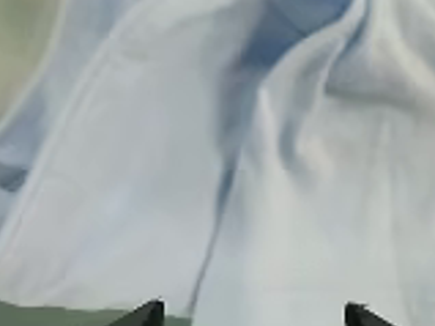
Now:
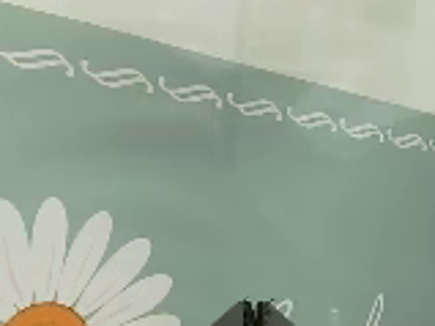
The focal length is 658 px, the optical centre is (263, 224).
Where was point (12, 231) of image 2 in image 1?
out of view
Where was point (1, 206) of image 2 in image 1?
out of view
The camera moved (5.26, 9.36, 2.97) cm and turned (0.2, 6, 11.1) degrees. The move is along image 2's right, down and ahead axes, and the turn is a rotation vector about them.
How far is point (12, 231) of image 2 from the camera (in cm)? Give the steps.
Same point in image 1: out of view, so can't triangulate
Estimated depth ≈ 25.7 cm
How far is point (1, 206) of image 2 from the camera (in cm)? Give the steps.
Same point in image 1: out of view, so can't triangulate
Estimated depth ≈ 25.5 cm
